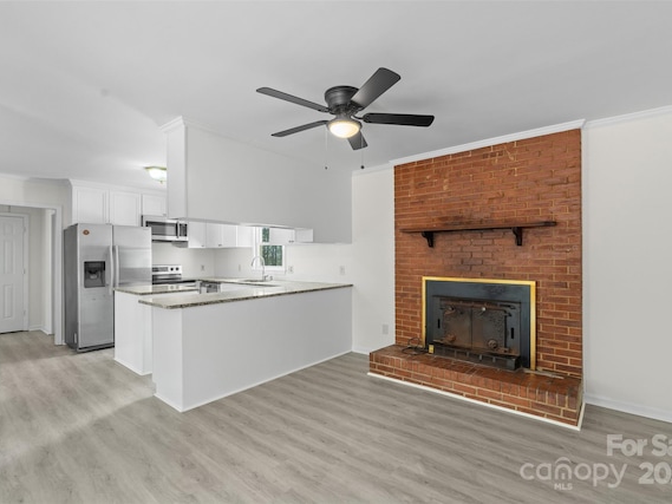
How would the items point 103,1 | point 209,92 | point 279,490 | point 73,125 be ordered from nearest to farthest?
point 103,1 → point 279,490 → point 209,92 → point 73,125

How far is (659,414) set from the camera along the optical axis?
2.75 meters

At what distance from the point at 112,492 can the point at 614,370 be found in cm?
378

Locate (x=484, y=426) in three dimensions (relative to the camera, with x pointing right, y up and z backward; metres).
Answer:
(1.15, -1.35, -2.69)

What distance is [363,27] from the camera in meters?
1.83

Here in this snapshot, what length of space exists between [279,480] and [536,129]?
352 cm

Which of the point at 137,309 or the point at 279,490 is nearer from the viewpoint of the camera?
the point at 279,490

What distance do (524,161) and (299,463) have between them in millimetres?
3236

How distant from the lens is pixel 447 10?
1.69 meters

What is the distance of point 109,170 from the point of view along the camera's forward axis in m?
4.84

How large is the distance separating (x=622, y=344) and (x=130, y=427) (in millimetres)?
4056

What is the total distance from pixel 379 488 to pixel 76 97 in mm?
3355

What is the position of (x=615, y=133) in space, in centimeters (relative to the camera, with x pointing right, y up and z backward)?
(241, 102, -296)

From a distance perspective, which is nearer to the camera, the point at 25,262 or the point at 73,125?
the point at 73,125

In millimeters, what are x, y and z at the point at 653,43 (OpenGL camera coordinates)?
(1772, 1165, -1908)

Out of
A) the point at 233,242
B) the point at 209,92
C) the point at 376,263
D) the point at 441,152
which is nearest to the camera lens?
the point at 209,92

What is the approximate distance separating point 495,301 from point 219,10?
324cm

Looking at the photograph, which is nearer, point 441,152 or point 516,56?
point 516,56

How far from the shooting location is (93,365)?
14.5 ft

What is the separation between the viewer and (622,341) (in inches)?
115

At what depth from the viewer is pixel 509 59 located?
2.11m

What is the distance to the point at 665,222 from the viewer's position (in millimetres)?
2736

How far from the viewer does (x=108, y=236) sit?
532cm
